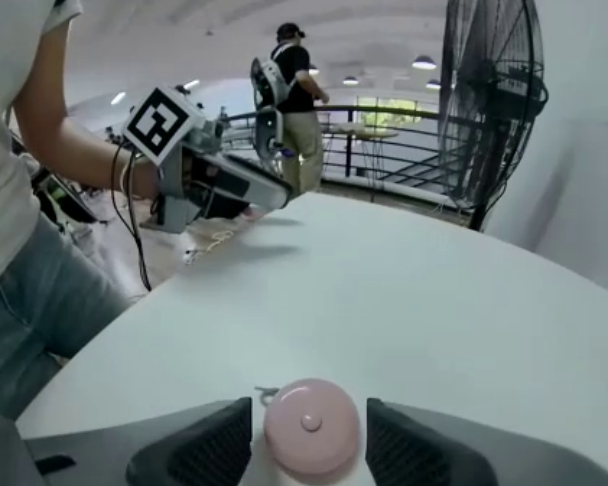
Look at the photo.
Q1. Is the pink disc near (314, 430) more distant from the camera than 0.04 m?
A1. Yes.

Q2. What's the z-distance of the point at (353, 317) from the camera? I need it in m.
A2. Its depth is about 0.175 m.

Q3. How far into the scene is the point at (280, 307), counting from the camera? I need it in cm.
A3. I'd say 18.9 cm.

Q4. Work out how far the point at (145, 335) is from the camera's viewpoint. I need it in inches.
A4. About 6.4 in from the camera.

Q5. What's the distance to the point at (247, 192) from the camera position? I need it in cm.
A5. 23.7 cm from the camera.

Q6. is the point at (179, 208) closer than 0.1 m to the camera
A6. No.

